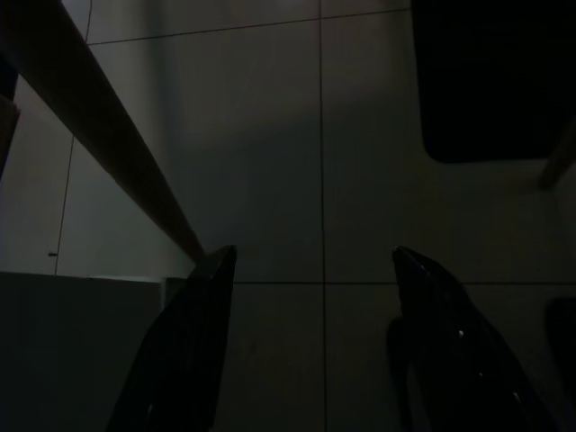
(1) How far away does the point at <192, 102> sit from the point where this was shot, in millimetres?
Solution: 876 millimetres
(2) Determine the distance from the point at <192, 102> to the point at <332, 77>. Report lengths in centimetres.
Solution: 34.2 centimetres
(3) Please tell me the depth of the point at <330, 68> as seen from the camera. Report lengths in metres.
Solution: 0.841 metres
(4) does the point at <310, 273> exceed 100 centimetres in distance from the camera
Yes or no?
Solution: no
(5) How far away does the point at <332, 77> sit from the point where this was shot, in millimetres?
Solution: 836 millimetres
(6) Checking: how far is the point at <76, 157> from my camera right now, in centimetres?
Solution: 90.6 centimetres
